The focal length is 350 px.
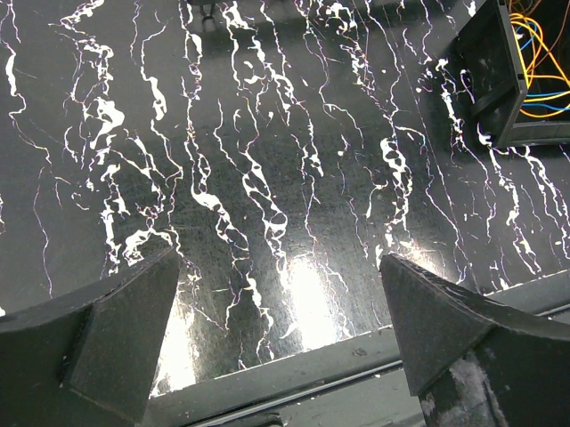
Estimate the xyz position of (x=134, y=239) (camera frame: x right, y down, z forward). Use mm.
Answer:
(-152, 23, 347)

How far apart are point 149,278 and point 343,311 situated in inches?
11.01

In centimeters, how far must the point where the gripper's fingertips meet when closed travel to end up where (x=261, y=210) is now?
22.5

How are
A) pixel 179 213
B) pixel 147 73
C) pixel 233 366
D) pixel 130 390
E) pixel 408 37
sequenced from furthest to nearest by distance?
pixel 408 37 > pixel 147 73 > pixel 179 213 > pixel 233 366 > pixel 130 390

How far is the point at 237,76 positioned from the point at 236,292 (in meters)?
0.24

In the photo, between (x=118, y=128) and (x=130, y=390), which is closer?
(x=130, y=390)

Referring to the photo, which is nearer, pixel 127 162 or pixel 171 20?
pixel 127 162

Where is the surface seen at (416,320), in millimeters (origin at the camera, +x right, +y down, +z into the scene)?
(43, 35, 115)

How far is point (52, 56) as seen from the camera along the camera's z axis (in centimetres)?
37.4

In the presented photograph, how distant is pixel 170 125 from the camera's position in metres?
0.38

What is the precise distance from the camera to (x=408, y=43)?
44.0 centimetres

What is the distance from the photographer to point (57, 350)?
0.220 ft

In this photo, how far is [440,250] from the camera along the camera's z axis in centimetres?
38.9

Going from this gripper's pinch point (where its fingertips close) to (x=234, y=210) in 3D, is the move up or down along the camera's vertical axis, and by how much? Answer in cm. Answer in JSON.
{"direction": "up", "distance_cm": 2.6}

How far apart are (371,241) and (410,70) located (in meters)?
0.23

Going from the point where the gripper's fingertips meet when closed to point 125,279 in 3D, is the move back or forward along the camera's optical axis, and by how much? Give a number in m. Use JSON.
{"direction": "back", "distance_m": 0.046}

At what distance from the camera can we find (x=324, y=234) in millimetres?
375

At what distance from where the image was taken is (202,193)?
0.37 m

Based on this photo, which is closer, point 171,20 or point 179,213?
point 179,213

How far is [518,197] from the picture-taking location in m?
0.42

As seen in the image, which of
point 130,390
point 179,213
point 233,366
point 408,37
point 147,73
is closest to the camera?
point 130,390

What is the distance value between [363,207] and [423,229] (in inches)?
2.88

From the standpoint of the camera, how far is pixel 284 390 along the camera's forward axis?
34.6 cm

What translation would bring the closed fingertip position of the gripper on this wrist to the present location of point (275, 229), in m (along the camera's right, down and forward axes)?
(-0.009, -0.006, 0.220)

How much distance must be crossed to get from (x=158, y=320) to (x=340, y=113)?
343 millimetres

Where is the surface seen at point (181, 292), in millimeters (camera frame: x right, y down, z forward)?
(-104, 75, 344)
